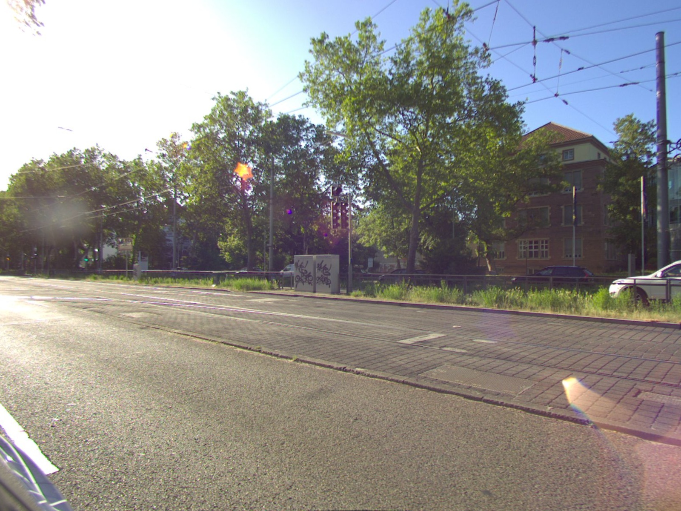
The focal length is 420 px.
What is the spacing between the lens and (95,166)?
211ft

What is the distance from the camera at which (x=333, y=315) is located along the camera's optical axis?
10.8m

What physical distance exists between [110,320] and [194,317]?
1860 mm

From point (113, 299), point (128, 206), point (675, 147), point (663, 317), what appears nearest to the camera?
point (663, 317)

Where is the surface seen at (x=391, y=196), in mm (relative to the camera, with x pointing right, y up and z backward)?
(4268, 4776, -35320)

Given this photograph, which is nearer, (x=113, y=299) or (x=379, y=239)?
(x=113, y=299)

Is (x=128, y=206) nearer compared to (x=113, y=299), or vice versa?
(x=113, y=299)

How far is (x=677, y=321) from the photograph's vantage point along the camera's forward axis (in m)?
8.64

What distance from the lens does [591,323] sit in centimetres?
931

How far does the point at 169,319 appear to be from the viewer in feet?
33.2

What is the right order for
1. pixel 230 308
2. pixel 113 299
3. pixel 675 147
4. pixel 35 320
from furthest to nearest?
pixel 675 147
pixel 113 299
pixel 230 308
pixel 35 320

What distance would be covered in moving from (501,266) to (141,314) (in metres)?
56.0

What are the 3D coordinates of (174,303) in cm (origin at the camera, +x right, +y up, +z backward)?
(-549, -155, -1439)

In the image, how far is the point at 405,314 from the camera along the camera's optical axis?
11.2 meters

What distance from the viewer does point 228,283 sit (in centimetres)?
2329

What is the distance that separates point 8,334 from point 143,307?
4.56 meters

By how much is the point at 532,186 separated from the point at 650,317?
44.4 metres

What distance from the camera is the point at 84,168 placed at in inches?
2407

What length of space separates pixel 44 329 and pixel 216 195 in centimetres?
3370

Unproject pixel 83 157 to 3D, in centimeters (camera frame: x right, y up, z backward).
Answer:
(-3700, 1368, -6306)

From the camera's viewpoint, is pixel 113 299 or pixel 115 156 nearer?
pixel 113 299

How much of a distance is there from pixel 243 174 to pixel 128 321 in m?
32.8

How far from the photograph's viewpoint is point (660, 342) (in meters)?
6.83
